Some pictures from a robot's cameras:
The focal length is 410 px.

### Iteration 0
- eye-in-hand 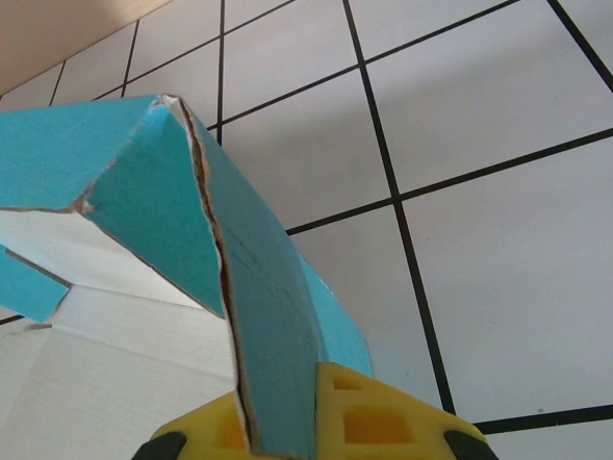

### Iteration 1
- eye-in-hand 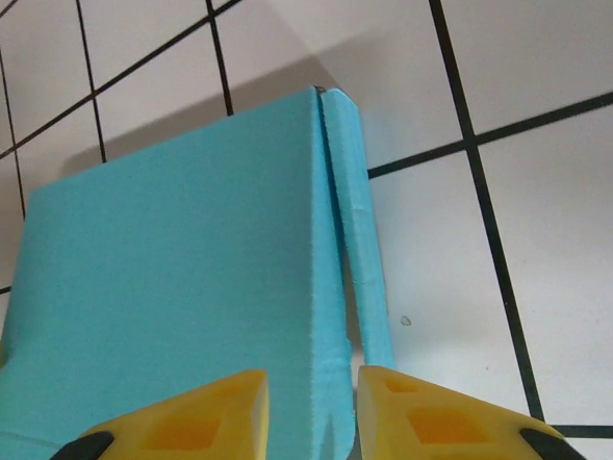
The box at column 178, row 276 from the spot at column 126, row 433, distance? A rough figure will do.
10 cm
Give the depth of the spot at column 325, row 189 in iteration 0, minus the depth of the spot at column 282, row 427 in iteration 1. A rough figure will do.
9 cm
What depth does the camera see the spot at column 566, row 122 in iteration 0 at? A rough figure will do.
18 cm
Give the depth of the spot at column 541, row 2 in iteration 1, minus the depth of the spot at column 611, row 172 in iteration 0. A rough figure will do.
-3 cm
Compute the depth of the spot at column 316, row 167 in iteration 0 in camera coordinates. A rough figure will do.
22 cm
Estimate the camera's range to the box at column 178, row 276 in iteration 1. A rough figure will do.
16 cm
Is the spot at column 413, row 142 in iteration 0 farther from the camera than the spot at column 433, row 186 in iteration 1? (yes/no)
yes
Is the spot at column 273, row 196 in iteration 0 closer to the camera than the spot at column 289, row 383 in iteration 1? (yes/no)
no
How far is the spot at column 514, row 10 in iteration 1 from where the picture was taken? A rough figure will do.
14 cm
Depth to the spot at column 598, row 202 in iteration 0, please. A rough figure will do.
16 cm
